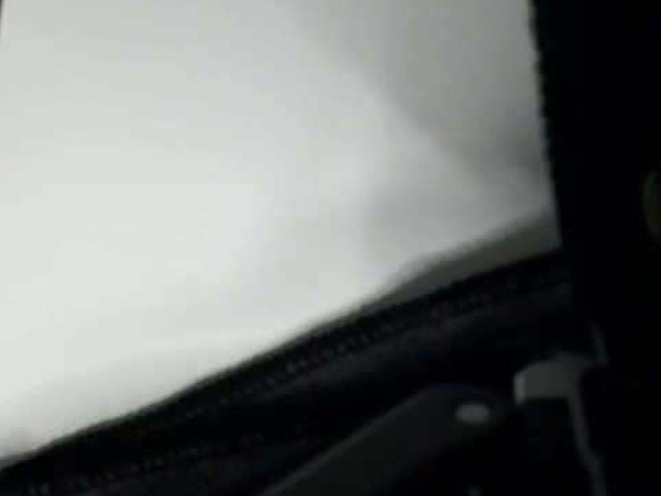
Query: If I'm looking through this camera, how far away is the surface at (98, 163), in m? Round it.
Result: 0.20
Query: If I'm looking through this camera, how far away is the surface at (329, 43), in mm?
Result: 183
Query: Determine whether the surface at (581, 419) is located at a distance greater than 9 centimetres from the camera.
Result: yes
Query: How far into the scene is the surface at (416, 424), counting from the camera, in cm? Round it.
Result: 12
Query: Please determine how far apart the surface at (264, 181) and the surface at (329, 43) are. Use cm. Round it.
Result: 3
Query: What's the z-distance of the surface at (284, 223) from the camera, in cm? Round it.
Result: 19
